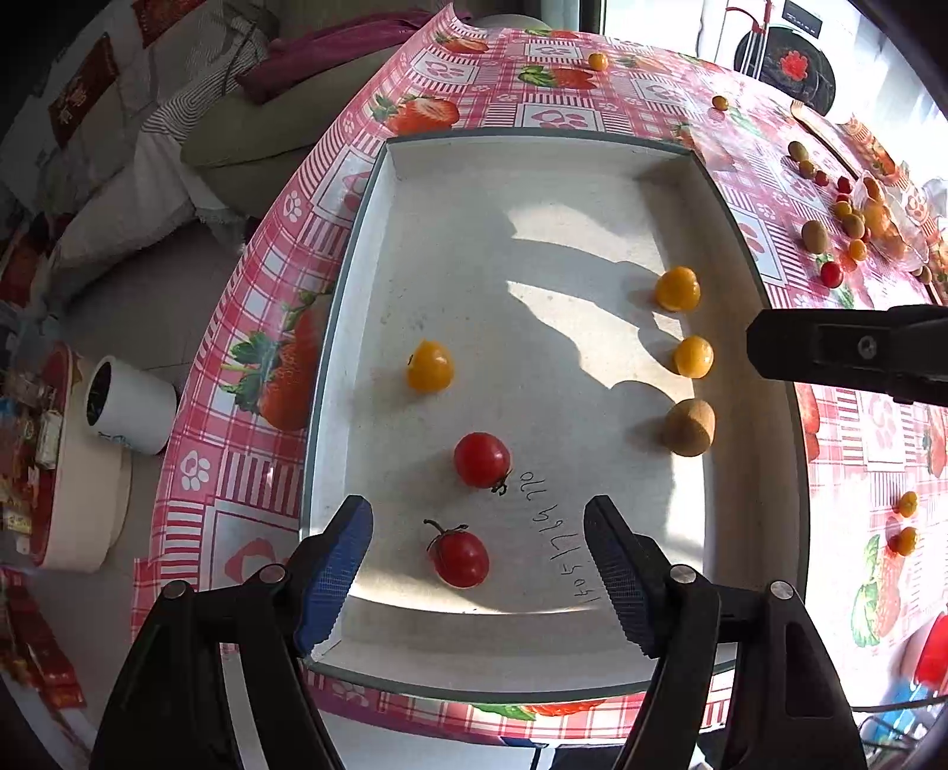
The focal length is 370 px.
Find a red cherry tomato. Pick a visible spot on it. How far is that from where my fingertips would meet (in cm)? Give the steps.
Where the fingertips would meet: at (476, 499), depth ≈ 13.1 cm
Red cherry tomato: at (481, 458), depth ≈ 13.7 cm
Forward = object depth - fingertip depth = 13.7 - 13.1 = 0.6 cm
Right of the fingertips ≈ 0.2 cm
Down from the fingertips ≈ -1.4 cm
Total distance = √(forward² + right² + down²) = √(0.6² + 0.2² + (-1.4)²) = 1.5 cm
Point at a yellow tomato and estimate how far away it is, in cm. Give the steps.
Pixel: (429, 372)
Edge pixels: (430, 341), (430, 392)
Apparent size = 392 - 341 = 51 px
Actual size ≈ 2.2 cm
Depth = focal length · actual size / apparent size = 370 · 2.2 / 51 = 16.0 cm
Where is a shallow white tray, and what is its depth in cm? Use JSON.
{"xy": [521, 250], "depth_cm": 18.7}
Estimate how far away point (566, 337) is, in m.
0.168
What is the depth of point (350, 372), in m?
0.166
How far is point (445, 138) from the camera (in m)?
0.187
